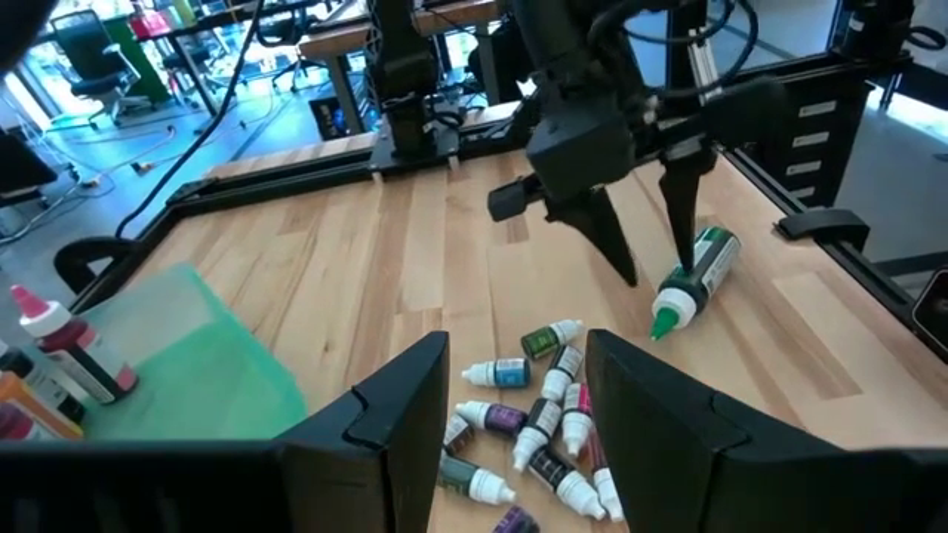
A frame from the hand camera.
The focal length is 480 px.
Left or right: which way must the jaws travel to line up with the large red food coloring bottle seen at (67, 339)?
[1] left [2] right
[1] left
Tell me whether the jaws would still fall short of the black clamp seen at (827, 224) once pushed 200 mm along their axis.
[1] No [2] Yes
[2] Yes
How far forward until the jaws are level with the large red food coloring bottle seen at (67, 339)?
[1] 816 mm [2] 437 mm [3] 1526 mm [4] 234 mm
[4] 234 mm
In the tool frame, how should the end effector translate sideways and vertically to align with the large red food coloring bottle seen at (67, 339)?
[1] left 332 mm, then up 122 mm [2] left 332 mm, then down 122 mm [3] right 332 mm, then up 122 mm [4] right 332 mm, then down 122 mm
[2] left 332 mm, then down 122 mm
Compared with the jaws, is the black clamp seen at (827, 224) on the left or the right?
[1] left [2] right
[2] right
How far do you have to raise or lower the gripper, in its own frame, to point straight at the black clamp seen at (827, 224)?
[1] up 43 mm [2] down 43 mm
[2] down 43 mm
